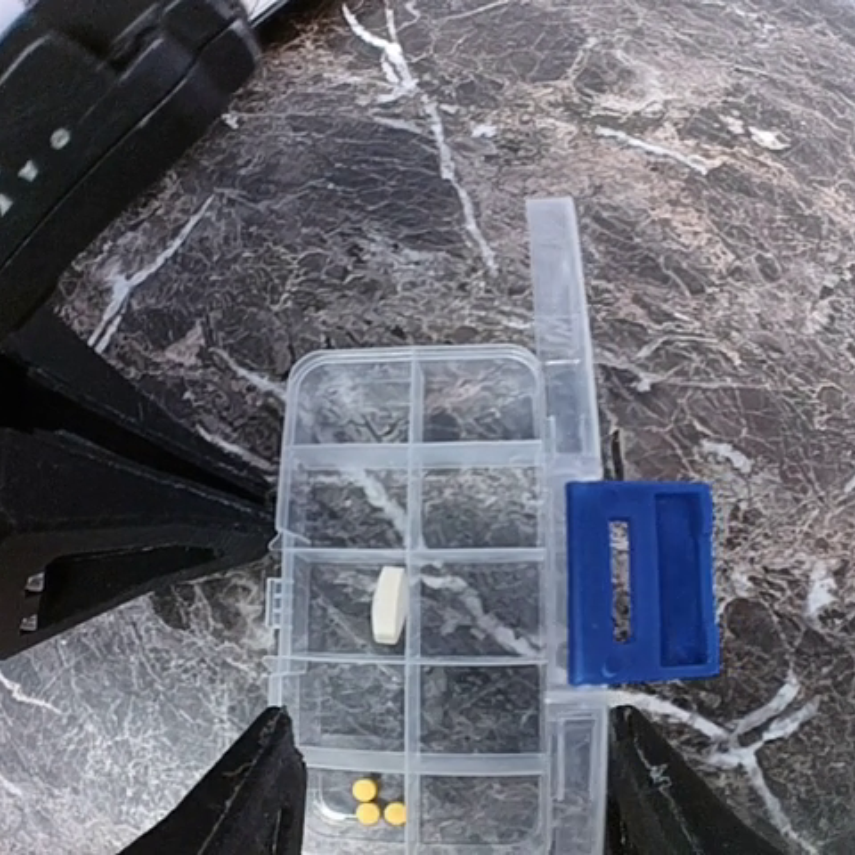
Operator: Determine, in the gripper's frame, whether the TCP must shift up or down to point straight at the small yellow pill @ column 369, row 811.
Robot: It's down.
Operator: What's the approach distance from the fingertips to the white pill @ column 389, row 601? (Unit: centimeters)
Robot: 4.9 centimeters more.
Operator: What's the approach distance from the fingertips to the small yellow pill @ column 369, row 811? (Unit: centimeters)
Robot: 1.5 centimeters more.
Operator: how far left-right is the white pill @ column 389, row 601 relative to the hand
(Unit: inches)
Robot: Best guess: 0.6 inches to the left.
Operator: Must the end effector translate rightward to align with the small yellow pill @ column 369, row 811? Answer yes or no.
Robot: No
